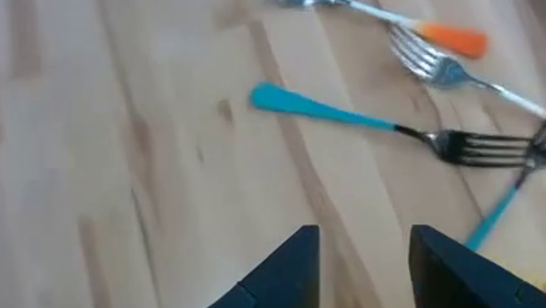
distance from camera to the surface at [109, 136]?
(a) 14.6 inches (b) 7.8 inches
Answer:
(a)
Checking: how far is the surface at [438, 24] from my camera right now?
(a) 13.8 inches (b) 9.8 inches
Answer:
(a)
what is distance of the surface at [274, 307] to the camera
(a) 2.6 inches (b) 1.7 inches
Answer:
(a)
Tell me if the surface at [227, 38] is farther away than the surface at [449, 205].
(a) Yes (b) No
Answer:
(a)
The surface at [384, 284] — depth?
(a) 7.8 inches (b) 5.2 inches (c) 11.8 inches (d) 17.9 inches
Answer:
(c)
What's the camera's distance to the surface at [470, 139]?
(a) 21.7 inches (b) 12.5 inches
Answer:
(b)
Please give distance of the surface at [109, 136] from the surface at [438, 24].
(a) 10.6 inches (b) 15.7 inches
Answer:
(a)
